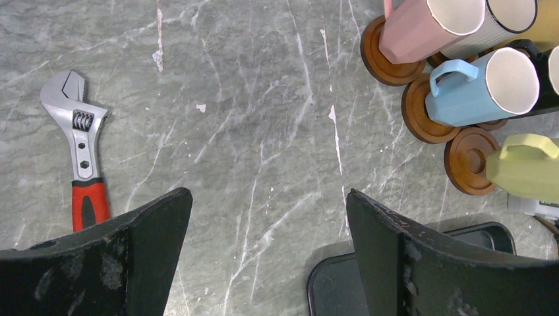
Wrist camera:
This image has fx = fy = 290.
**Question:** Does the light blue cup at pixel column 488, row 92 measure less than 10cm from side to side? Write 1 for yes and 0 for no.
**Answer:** 1

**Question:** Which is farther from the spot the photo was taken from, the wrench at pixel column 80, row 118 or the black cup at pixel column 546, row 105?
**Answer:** The black cup

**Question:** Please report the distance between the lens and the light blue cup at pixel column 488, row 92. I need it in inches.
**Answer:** 12.7in

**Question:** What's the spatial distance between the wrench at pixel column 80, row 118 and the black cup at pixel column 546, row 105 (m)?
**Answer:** 0.570m

